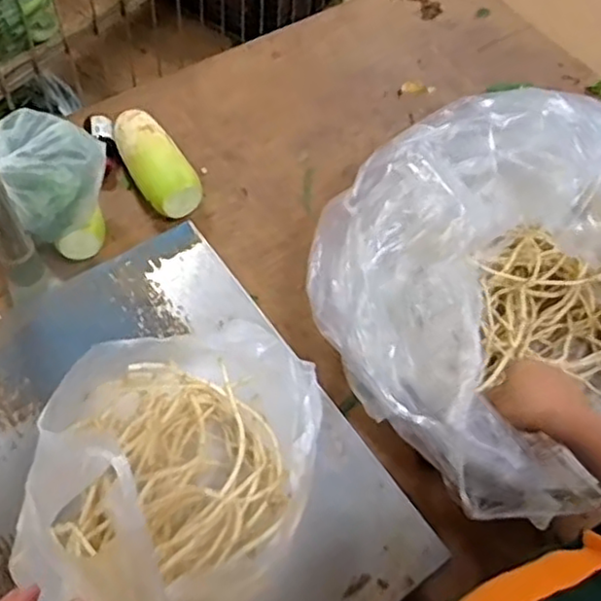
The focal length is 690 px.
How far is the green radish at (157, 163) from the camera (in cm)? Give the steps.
Edges: (119, 114), (192, 213)
True size ~ 18.4 cm
Apparent size = sqrt((192 - 119)**2 + (213 - 114)**2) = 123 px
Distance from the camera = focal length * true size / apparent size = 690 * 18.4 / 123 = 103.2 cm
